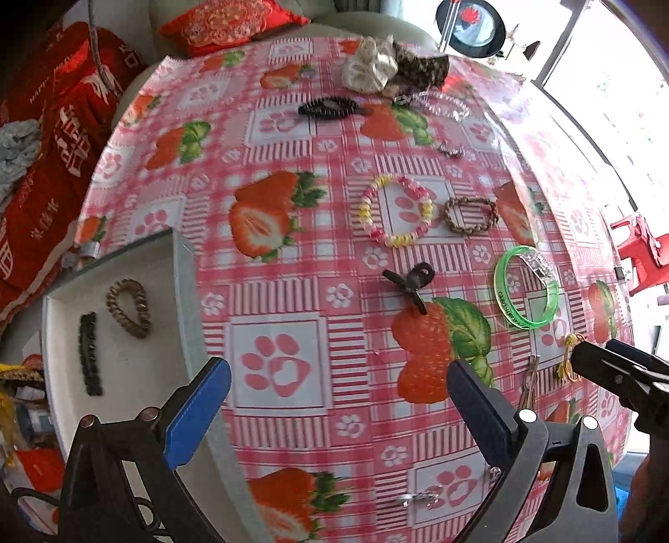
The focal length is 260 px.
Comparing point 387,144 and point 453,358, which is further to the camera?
point 387,144

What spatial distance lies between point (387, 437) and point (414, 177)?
0.735 ft

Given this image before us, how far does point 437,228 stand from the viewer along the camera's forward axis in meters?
0.21

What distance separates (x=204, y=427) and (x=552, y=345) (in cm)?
27.8

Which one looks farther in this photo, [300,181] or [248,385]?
[300,181]

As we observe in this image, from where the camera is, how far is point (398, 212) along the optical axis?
210mm

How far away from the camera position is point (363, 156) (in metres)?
0.23

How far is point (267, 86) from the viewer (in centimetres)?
26.5

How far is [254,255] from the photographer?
0.20 meters

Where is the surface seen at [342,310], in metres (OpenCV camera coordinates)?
(0.003, 0.018, 0.185)

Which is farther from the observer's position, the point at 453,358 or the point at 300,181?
the point at 300,181

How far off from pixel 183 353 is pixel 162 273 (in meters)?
0.08

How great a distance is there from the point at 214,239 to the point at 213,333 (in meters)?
0.08

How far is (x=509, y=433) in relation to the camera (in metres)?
0.06

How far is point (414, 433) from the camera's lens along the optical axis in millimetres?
161

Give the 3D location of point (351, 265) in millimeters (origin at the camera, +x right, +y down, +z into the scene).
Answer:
(11, -15, 195)

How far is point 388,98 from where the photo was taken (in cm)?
26.0
